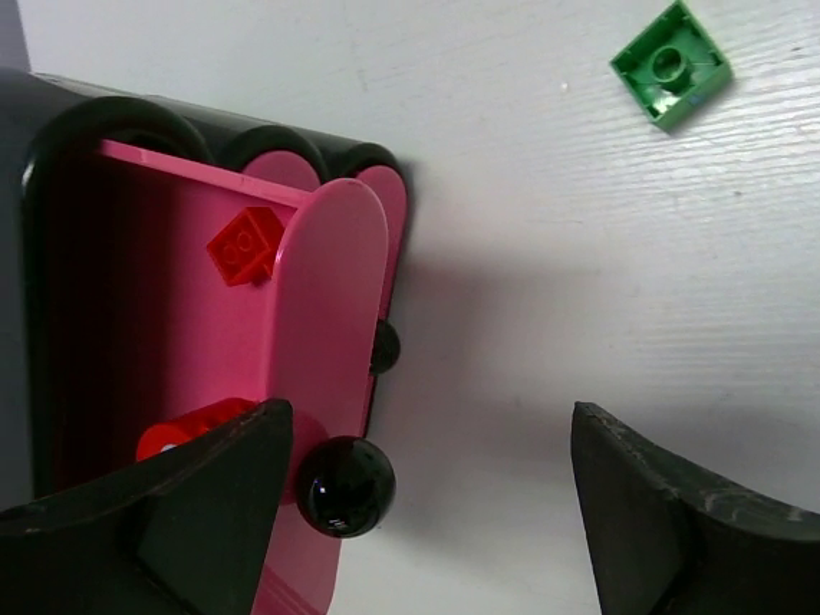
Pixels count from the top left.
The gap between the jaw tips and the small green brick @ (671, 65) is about 171 mm.
